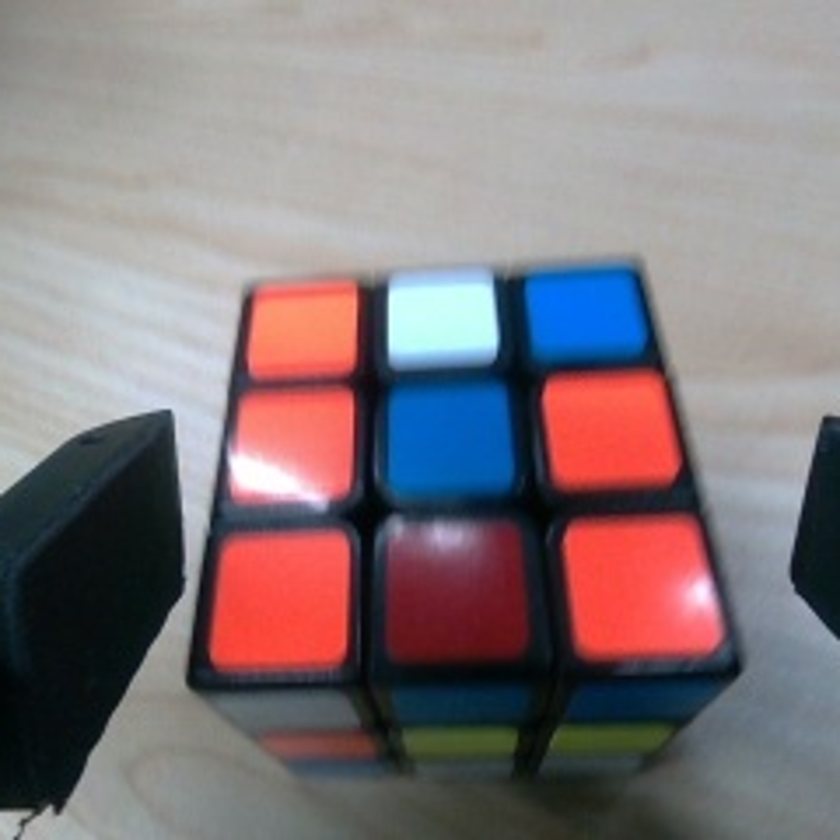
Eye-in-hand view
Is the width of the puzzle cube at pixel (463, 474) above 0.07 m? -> No.
